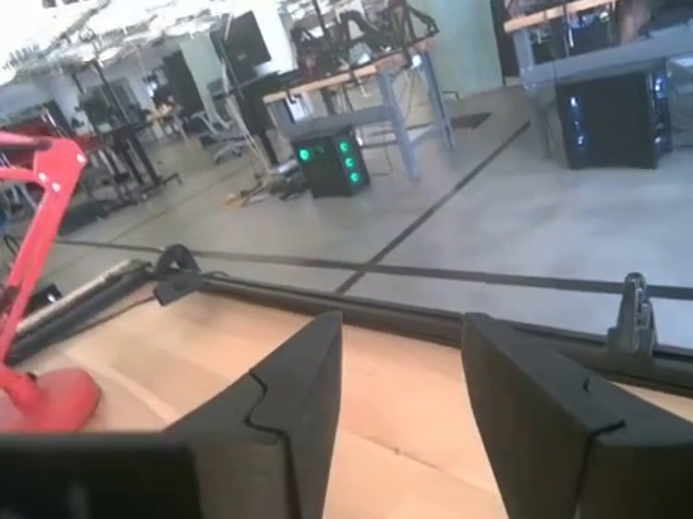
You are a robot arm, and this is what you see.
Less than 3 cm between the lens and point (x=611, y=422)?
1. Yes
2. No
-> 2.
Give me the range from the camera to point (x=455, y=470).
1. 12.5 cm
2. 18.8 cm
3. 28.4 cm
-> 3.
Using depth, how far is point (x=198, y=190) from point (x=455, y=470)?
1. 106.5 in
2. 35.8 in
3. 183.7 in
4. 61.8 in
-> 3.
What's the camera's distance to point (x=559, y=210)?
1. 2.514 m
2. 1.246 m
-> 1.
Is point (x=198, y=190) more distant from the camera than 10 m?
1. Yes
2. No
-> 2.
